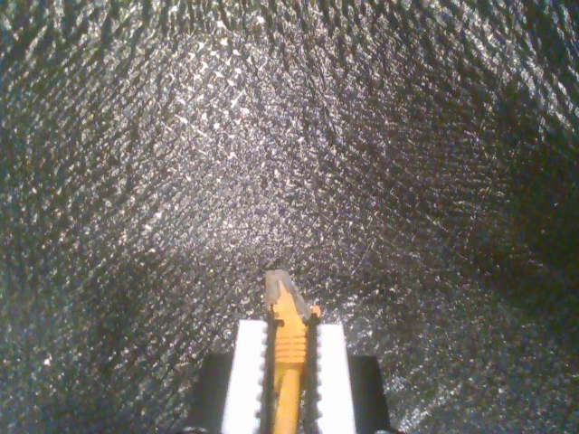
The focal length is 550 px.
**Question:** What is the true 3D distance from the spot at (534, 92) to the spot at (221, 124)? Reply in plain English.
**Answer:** Estimated: 20.8 centimeters.

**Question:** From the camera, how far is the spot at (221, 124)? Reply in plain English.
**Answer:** It's 33.4 centimeters away.

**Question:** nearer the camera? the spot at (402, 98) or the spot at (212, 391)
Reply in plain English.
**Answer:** Going with the spot at (212, 391).

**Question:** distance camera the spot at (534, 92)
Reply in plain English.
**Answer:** Somewhere near 36.9 centimeters.

